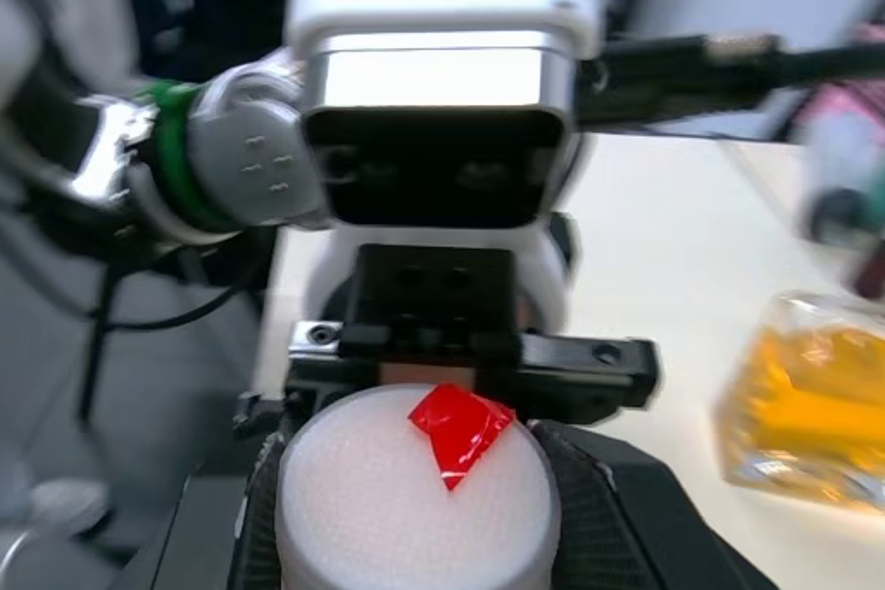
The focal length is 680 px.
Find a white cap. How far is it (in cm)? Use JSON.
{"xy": [418, 582], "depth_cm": 7.6}
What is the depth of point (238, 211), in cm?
26.2
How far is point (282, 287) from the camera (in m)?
0.430
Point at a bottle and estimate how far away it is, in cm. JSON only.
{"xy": [804, 426], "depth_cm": 31.6}
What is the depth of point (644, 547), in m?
0.066
